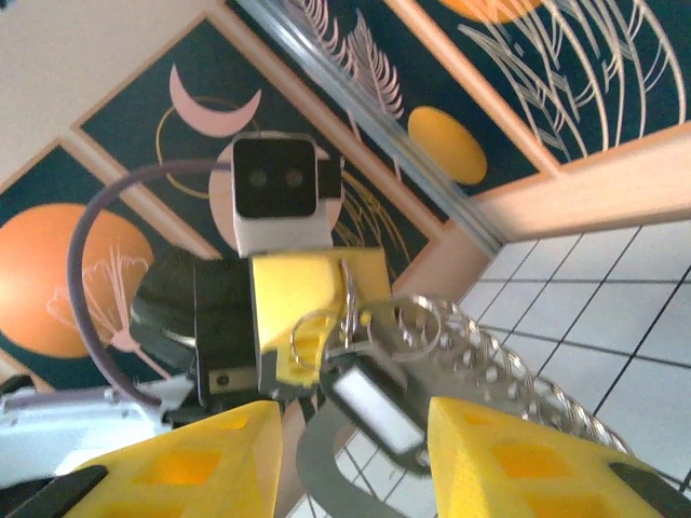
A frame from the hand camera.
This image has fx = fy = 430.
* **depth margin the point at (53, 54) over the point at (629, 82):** 27 centimeters
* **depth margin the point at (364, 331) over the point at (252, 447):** 7 centimeters
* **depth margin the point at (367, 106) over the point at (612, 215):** 22 centimeters
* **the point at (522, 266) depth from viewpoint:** 74 centimeters
